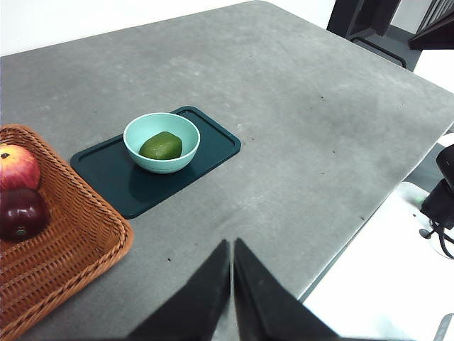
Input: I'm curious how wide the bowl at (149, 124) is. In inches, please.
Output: 4.6 inches
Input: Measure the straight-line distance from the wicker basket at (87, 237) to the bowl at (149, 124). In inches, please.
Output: 8.4 inches
